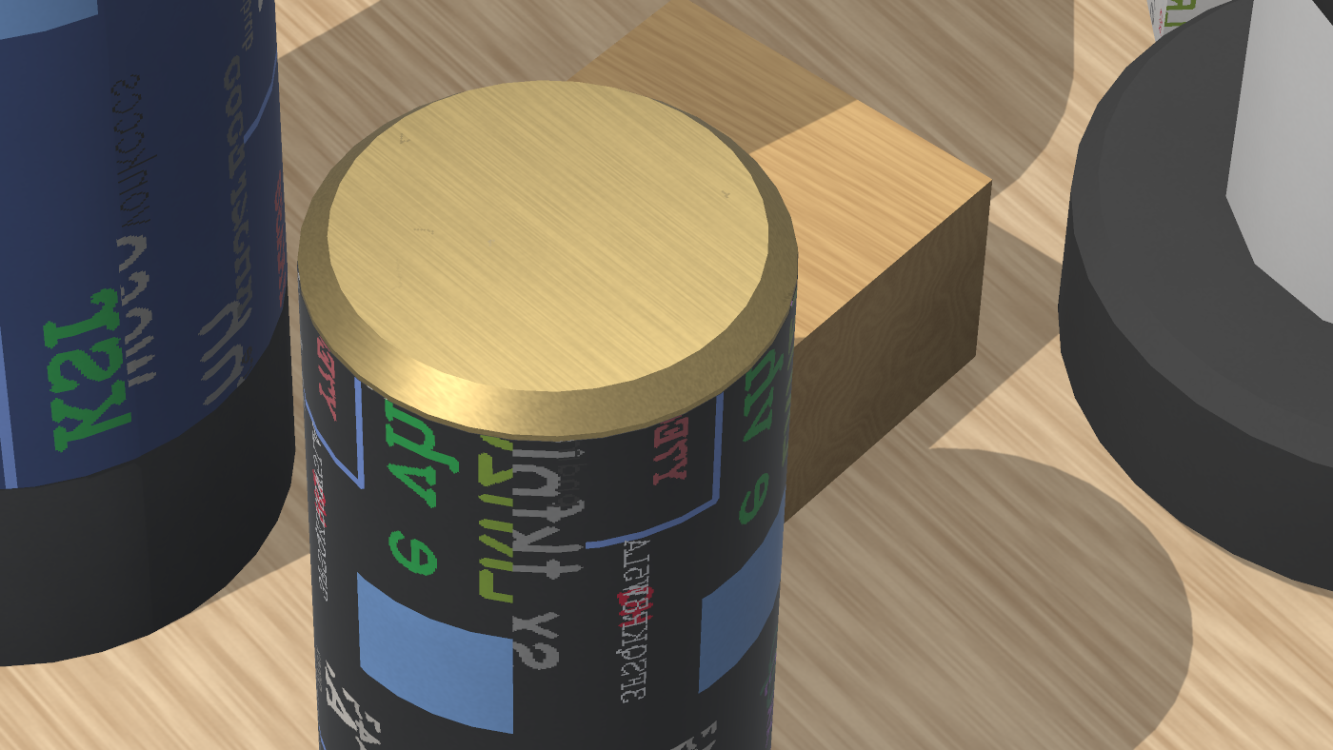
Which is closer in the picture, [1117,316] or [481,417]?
[481,417]

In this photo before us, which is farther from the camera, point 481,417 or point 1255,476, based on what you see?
point 1255,476

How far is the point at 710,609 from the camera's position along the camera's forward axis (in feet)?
2.221

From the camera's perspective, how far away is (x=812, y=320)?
76.3 centimetres

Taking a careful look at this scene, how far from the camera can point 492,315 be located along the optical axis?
25.52 inches

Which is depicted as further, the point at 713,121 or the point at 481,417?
the point at 713,121

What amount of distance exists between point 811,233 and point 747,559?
0.357ft

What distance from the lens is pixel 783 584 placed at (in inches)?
30.69

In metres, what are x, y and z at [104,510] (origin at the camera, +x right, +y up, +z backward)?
(-0.083, -0.020, -0.745)

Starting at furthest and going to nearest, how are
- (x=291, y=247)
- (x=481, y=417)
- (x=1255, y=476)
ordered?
1. (x=291, y=247)
2. (x=1255, y=476)
3. (x=481, y=417)

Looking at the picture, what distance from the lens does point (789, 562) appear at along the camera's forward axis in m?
0.783

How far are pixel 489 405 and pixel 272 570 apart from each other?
147 mm

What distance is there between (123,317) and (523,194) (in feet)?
0.270

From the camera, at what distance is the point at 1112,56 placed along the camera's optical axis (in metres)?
0.864

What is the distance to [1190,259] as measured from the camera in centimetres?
78.1

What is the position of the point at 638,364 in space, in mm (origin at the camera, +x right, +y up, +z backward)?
(-4, 1, -643)

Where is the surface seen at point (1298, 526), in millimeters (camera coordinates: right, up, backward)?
(97, -23, -769)

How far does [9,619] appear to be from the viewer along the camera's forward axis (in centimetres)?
75.7

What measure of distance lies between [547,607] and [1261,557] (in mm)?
157

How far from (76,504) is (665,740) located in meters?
0.106

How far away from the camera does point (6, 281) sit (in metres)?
0.705

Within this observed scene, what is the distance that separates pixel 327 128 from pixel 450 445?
212mm

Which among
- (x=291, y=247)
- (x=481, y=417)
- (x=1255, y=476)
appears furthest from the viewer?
(x=291, y=247)
